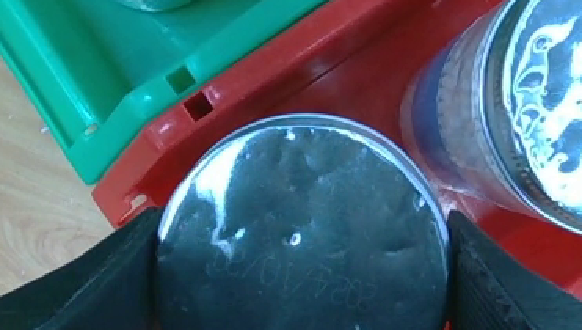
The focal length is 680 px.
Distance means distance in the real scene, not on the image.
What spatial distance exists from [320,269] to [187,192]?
2.8 centimetres

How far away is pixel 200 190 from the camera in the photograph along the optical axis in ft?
0.409

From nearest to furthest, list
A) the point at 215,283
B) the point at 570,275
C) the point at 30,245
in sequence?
1. the point at 215,283
2. the point at 570,275
3. the point at 30,245

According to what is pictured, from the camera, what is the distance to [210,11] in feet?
0.907

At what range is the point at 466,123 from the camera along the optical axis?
0.148m

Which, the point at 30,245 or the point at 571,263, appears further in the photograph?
the point at 30,245

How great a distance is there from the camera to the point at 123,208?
0.773 ft

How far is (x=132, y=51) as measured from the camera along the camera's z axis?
27.8 centimetres

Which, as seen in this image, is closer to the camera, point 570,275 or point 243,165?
point 243,165

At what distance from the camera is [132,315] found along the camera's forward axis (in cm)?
12.1

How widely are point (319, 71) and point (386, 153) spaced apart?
13.1 cm

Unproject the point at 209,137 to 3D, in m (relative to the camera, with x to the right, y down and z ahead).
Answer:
(-0.025, -0.009, 0.212)

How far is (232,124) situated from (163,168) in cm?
2.6

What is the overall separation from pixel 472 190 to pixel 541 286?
0.089 metres

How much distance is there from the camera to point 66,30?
0.252 m

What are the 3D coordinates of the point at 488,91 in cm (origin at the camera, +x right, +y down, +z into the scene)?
(3.9, -1.4, 12.9)

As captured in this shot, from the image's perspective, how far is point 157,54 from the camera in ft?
0.913

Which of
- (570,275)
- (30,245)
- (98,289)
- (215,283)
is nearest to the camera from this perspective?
(98,289)

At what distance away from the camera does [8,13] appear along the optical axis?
9.40 inches

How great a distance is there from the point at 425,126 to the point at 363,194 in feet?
0.285

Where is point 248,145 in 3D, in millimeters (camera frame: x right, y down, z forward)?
(-7, -4, 124)

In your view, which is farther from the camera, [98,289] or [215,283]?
[215,283]

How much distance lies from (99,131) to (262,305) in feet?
0.402
